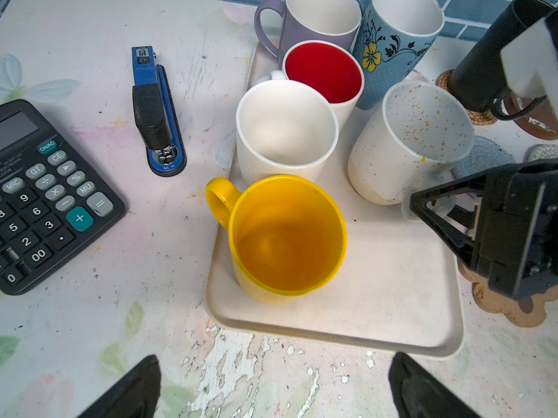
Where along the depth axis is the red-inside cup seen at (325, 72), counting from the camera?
About 28.6 cm
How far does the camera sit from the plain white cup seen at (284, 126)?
About 23.6 cm
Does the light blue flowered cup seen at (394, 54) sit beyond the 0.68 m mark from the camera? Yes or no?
No
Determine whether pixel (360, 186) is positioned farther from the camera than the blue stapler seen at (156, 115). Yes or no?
Yes
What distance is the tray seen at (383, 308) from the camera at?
About 24.8 cm
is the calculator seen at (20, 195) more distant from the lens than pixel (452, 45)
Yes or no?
No
